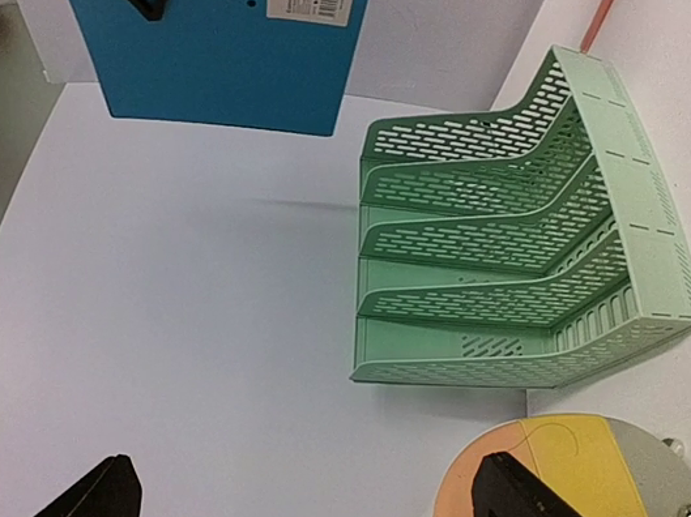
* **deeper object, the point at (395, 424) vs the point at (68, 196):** the point at (68, 196)
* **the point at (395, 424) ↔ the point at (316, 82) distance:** 17.9 inches
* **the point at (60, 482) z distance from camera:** 18.7 inches
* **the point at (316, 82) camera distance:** 18.3 inches
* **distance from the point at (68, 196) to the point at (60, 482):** 19.2 inches
